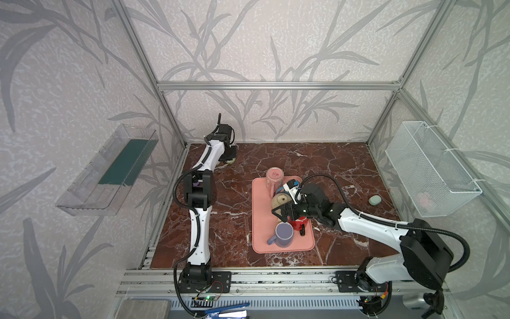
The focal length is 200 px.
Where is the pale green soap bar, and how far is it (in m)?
(374, 200), 0.959 m
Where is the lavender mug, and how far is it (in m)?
(283, 236), 0.778 m
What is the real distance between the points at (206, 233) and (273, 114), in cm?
73.1
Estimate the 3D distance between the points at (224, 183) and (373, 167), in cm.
85.5
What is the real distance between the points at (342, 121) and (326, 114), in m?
0.12
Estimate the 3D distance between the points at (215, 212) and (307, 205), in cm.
46.7
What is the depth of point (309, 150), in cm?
121.2
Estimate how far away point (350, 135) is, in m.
1.26
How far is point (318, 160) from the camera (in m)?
1.16
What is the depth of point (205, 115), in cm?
112.7
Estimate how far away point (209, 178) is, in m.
0.62
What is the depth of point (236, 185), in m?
1.04
